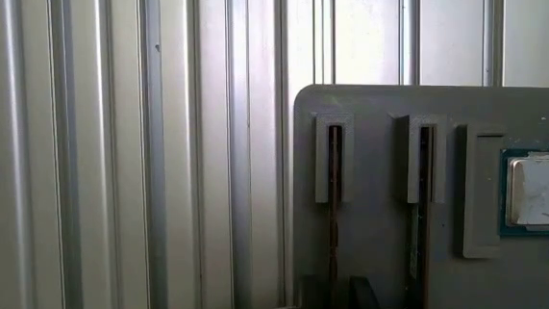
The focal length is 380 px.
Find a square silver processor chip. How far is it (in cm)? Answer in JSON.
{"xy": [543, 186], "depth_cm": 15.9}
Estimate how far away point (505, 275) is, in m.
0.173
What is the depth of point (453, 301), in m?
0.174
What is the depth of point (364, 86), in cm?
16.8
